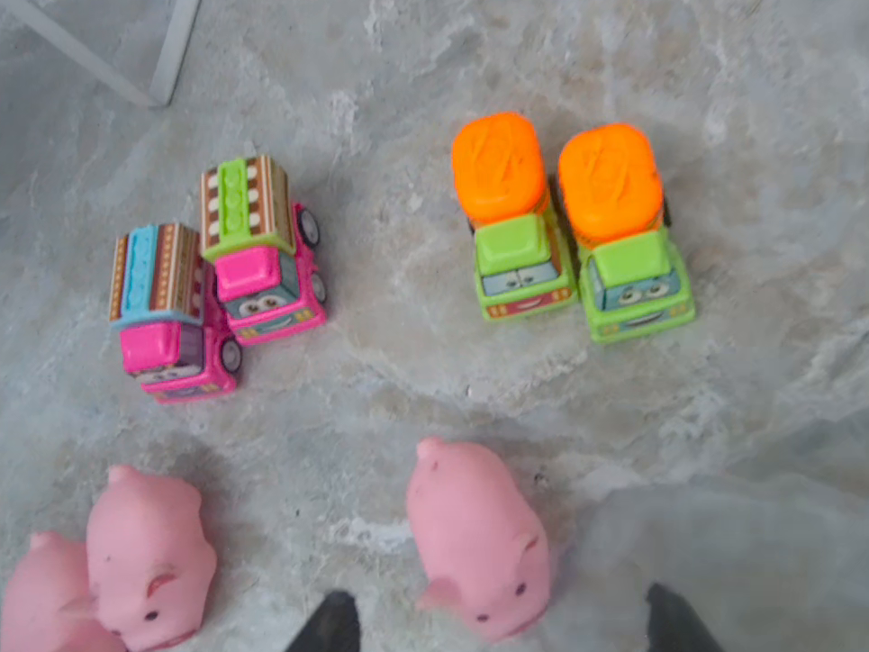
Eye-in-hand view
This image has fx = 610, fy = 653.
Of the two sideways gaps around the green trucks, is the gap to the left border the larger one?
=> yes
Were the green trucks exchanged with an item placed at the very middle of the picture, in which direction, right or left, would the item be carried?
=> right
